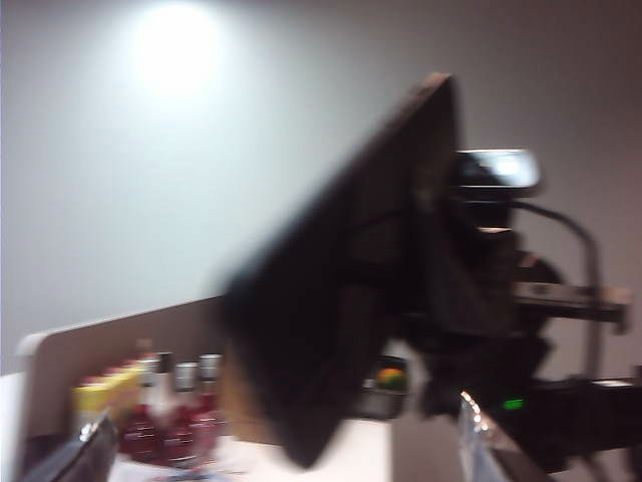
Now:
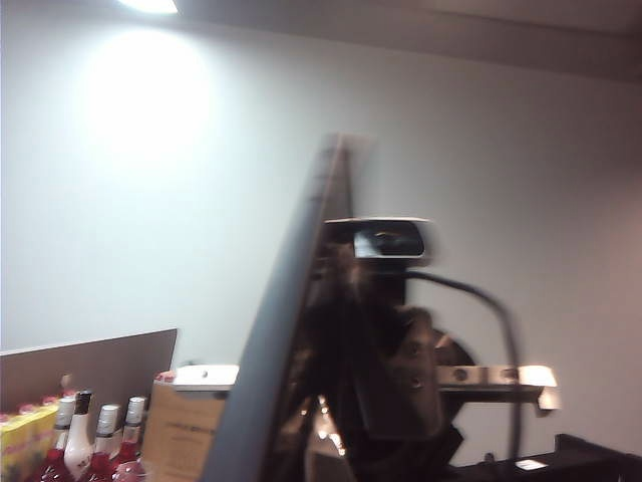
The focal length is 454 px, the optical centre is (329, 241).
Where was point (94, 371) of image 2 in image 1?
[166, 334]
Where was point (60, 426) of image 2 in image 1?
[143, 384]
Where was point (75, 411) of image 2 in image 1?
[156, 370]
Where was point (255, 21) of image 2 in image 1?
out of view
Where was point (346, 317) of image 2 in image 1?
moved
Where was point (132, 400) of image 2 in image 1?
[205, 357]
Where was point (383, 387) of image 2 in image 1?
moved
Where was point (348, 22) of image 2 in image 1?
out of view
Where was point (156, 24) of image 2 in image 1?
out of view
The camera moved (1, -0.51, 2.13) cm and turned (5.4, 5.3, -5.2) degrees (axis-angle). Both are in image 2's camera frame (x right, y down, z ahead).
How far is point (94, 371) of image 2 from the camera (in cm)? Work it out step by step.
In image 1: (166, 334)
Lens distortion: small
With the camera's turn undone = (166, 334) rotated by (-5.4, -5.3, 5.2) degrees = (102, 366)
Parallax in x = 102 − 94 = 8 px, too small to triangulate
Depth ≈ 126.5 cm
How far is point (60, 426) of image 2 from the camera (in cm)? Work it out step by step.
In image 1: (143, 384)
Lens distortion: small
With the camera's turn undone = (143, 384) rotated by (-5.4, -5.3, 5.2) degrees = (69, 419)
Parallax in x = 69 − 60 = 9 px, too small to triangulate
Depth ≈ 88.7 cm
